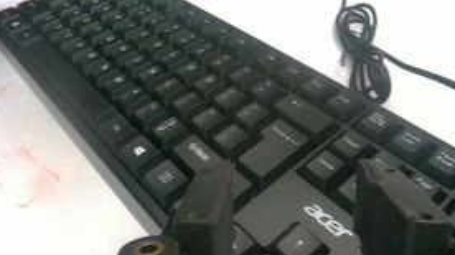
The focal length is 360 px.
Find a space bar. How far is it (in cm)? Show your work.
Pixel: (79, 92)
Endpoints: (58, 89), (77, 71)
Size in pixels = sqrt((77 - 58)^2 + (89 - 71)^2) = 26 px
True size ≈ 1.7 cm
Distance = focal length * true size / size in pixels = 360 * 1.7 / 26 = 23.5 cm
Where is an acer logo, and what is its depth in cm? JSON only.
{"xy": [335, 227], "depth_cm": 15.0}
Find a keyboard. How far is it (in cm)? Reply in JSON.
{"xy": [180, 96], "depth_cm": 20.8}
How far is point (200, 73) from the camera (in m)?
0.217
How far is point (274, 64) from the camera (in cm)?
21.7
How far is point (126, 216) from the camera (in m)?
0.178
